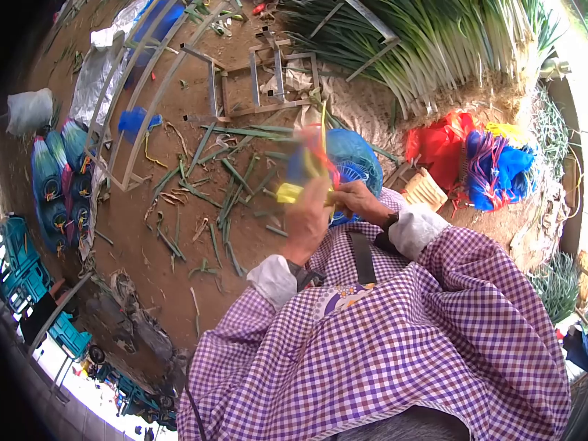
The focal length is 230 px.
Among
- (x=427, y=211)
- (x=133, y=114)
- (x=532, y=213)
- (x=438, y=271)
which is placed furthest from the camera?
(x=532, y=213)

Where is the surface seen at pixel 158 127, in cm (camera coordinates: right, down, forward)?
(-94.4, -60.9, 124.9)

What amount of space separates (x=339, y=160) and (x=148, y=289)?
2.31 metres

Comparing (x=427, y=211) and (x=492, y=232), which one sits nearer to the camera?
(x=427, y=211)

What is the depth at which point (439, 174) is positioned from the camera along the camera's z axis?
1.23 m

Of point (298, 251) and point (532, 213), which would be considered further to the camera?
point (532, 213)

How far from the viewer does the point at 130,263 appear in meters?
1.83

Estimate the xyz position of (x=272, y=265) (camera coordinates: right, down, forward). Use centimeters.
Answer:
(-3.8, 7.8, 39.2)

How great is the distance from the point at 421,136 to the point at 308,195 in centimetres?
107.6

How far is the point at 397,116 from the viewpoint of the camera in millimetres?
1086

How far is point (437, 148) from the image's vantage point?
1084 mm

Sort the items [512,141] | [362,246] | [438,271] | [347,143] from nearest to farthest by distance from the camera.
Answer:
[438,271] → [362,246] → [347,143] → [512,141]

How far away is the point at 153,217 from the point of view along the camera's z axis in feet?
5.03

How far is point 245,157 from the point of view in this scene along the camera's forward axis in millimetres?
1299

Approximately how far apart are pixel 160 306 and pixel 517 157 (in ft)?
10.74

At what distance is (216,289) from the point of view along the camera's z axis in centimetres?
171.6

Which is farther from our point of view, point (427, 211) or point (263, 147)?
point (263, 147)

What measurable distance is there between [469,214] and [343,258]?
153.7 centimetres

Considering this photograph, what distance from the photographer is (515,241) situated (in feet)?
4.63

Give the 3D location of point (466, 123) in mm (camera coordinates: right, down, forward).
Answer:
(1074, -615, 1024)

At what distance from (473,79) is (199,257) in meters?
2.06

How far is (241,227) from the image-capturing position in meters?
1.48

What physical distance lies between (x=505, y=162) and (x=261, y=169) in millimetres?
1470
